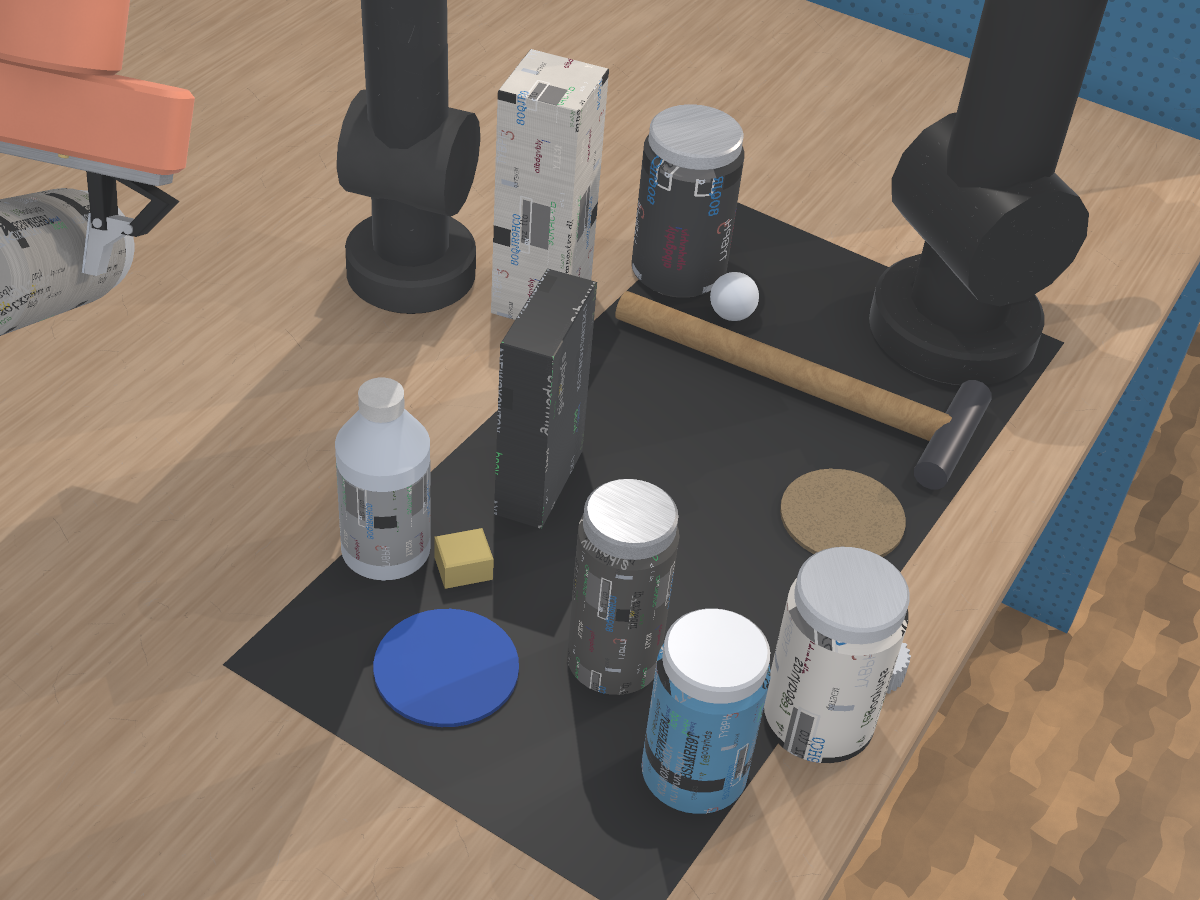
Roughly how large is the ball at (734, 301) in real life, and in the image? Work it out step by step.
Real size ≈ 4.0 cm
Opposite edges: (734, 272), (734, 320)
Apparent size = 320 − 272 = 48 px
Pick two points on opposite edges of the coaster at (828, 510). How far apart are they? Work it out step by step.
Real size ≈ 9.4 cm
Opposite edges: (780, 509), (904, 514)
Apparent size = √((904 − 780)² + (514 − 509)²) = 124 px
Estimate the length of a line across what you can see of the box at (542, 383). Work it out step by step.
Real size ≈ 18.9 cm
Opposite edges: (530, 525), (552, 270)
Apparent size = √((552 − 530)² + (525 − 270)²) = 256 px
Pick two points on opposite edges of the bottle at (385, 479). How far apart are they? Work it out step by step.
Real size ≈ 6.2 cm
Opposite edges: (337, 479), (429, 479)
Apparent size = 429 − 337 = 92 px
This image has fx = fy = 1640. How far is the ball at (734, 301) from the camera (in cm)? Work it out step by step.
Depth = focal length × real size / apparent size = 1640 × 4.0 / 48 = 136.7 cm
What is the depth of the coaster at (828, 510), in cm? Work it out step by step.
Depth = focal length × real size / apparent size = 1640 × 9.4 / 124 = 124.3 cm
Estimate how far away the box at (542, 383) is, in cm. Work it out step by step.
Depth = focal length × real size / apparent size = 1640 × 18.9 / 256 = 121.1 cm
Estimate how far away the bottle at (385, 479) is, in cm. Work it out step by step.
Depth = focal length × real size / apparent size = 1640 × 6.2 / 92 = 110.5 cm
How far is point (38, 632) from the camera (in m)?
1.106
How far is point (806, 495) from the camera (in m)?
1.244
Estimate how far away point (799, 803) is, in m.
1.051
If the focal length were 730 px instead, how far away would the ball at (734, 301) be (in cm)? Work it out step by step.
Depth = focal length × real size / apparent size = 730 × 4.0 / 48 = 60.8 cm
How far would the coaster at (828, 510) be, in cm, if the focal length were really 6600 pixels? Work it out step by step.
Depth = focal length × real size / apparent size = 6600 × 9.4 / 124 = 500.3 cm
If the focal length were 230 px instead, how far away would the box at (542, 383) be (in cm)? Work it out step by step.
Depth = focal length × real size / apparent size = 230 × 18.9 / 256 = 17.0 cm
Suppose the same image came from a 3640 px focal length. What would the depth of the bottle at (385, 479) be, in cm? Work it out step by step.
Depth = focal length × real size / apparent size = 3640 × 6.2 / 92 = 245.3 cm
